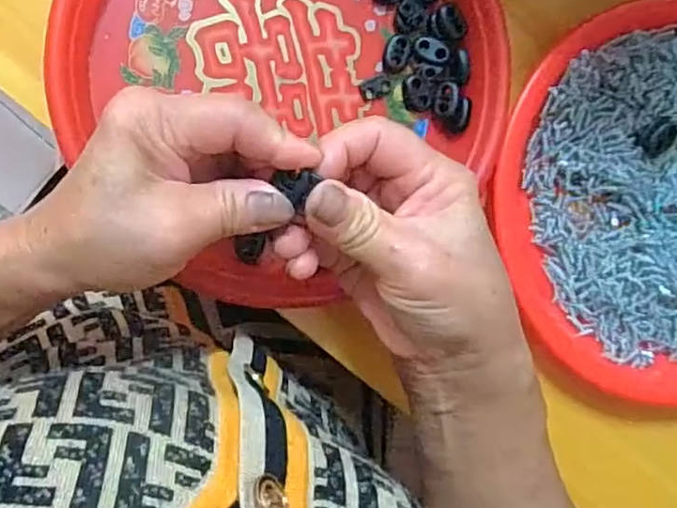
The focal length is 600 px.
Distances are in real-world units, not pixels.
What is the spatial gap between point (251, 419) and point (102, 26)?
0.206m

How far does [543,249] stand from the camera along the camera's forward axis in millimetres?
386

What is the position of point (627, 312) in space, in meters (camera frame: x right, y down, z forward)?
(0.165, 0.029, 0.399)

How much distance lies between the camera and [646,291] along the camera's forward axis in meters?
0.396

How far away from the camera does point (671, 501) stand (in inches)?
17.55

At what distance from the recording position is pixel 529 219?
0.376 metres

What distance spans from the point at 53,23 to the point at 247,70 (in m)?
0.103

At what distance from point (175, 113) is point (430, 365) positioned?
0.497ft

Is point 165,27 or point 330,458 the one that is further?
point 165,27

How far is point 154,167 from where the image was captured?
0.684 feet

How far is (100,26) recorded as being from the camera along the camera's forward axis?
0.287 meters

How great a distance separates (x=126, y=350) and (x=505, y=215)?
0.215 metres

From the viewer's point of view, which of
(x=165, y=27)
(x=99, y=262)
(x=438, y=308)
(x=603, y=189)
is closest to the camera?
(x=99, y=262)

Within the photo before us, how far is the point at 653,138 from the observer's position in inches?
15.06

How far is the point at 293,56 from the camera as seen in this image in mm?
320

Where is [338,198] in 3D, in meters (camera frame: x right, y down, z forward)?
(-0.002, -0.023, 0.235)

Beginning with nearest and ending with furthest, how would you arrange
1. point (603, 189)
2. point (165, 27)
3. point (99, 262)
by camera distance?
point (99, 262) < point (165, 27) < point (603, 189)

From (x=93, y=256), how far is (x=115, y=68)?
0.133 meters

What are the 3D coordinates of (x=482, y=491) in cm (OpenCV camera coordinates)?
(5.9, 10.1, 30.0)

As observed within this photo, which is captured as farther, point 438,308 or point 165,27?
point 165,27

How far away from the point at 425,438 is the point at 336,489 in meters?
0.075

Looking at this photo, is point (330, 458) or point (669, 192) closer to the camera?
point (330, 458)

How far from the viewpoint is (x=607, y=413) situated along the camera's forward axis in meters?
0.422
